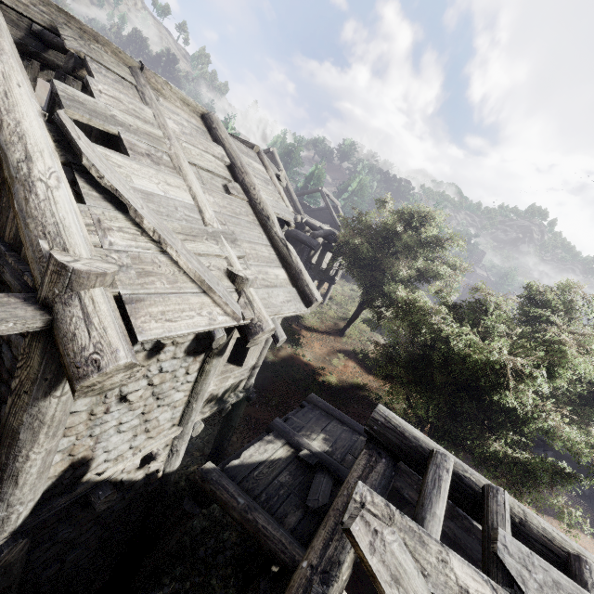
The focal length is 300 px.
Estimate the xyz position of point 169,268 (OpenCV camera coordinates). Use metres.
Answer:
(-1.76, -0.39, 4.10)

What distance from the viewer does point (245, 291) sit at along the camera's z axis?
5066 millimetres

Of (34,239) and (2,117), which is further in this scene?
(2,117)

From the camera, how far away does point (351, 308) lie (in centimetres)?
2444

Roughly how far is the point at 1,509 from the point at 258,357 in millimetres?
4916

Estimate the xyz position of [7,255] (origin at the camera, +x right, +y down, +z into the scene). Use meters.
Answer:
(-3.33, -0.48, 3.42)

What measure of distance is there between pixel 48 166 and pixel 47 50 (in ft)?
28.0

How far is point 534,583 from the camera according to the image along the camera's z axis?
2492mm

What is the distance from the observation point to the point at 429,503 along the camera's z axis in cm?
280

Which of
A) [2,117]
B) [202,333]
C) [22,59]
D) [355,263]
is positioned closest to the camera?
[2,117]

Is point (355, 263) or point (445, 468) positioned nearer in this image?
point (445, 468)

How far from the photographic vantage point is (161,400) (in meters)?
4.95

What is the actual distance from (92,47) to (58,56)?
4902 mm

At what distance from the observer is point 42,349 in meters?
2.93

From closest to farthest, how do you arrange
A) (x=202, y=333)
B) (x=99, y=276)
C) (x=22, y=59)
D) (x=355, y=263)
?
1. (x=99, y=276)
2. (x=202, y=333)
3. (x=22, y=59)
4. (x=355, y=263)

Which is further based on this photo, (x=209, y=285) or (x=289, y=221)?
(x=289, y=221)

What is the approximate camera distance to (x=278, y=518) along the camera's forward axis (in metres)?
5.32

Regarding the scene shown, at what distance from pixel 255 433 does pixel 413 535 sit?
31.7 ft

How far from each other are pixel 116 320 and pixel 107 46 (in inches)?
244

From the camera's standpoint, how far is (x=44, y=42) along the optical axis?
26.6 feet

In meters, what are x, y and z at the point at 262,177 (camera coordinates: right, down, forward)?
(-1.10, -3.78, 9.41)

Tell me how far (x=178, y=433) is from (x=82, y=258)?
4031mm

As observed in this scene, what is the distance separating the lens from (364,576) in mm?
8484
